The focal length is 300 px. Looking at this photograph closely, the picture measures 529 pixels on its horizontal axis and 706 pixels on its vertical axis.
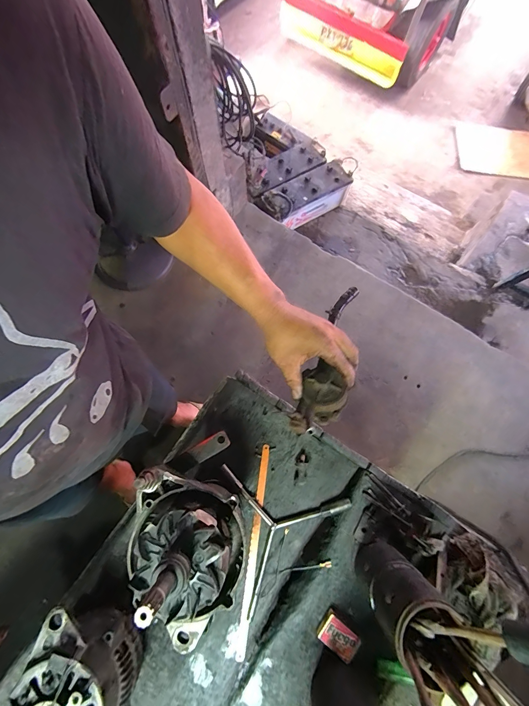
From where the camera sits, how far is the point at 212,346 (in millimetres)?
1478

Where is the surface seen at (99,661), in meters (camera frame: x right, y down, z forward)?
(-0.204, 0.382, 0.375)

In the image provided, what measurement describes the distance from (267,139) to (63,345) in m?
2.33

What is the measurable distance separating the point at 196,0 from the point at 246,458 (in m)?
1.07

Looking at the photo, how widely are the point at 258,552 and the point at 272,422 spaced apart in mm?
210

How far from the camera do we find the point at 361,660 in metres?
0.45

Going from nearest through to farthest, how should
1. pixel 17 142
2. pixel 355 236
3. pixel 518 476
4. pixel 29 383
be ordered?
pixel 17 142 < pixel 29 383 < pixel 518 476 < pixel 355 236

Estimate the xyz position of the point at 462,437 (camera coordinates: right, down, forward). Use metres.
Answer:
(0.904, 0.385, 1.381)

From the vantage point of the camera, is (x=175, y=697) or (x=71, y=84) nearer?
(x=71, y=84)

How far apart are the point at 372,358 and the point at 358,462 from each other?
1084mm

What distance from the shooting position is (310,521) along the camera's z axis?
50.9 cm

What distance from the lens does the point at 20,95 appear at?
16.8 cm

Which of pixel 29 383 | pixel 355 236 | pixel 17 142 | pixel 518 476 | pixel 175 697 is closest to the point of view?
pixel 17 142

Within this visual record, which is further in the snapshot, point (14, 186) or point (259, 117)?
point (259, 117)

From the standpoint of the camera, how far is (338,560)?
1.605 ft

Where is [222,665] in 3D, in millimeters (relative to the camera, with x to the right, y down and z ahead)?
(-63, 471, 456)

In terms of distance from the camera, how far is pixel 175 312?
4.927 feet

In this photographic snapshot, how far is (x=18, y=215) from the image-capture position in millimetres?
191

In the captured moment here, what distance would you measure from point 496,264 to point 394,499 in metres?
2.03

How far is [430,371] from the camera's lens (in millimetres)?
1504

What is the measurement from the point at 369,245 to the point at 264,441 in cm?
173.6

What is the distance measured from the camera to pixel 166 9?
27.01 inches

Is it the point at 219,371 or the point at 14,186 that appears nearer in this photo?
the point at 14,186
